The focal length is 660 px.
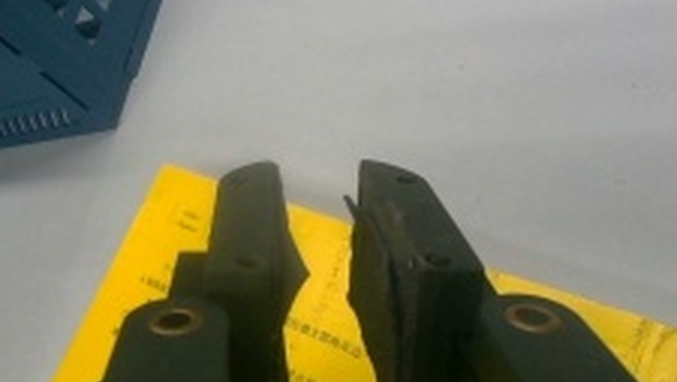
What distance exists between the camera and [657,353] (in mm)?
137

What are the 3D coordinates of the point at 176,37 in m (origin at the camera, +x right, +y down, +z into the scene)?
(-0.068, -0.064, 0.266)

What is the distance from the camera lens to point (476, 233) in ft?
0.588

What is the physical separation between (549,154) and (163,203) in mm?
110

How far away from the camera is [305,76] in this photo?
228mm

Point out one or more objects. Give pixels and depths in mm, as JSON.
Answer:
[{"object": "yellow cover", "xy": [639, 350], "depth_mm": 138}]

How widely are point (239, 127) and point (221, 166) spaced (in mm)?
16

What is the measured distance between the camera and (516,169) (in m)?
0.183

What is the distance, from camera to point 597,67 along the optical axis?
0.187 m

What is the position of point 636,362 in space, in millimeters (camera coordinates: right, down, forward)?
(58, 34, 137)

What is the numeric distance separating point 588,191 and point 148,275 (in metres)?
0.121

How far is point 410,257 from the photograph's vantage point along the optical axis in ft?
0.264

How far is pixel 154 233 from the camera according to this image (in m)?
0.192

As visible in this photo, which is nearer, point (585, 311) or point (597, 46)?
point (585, 311)

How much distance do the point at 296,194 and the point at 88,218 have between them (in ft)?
0.287

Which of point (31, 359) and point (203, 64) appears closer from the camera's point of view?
point (31, 359)

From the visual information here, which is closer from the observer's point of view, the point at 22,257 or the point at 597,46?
the point at 597,46

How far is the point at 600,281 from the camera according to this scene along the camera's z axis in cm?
16.2
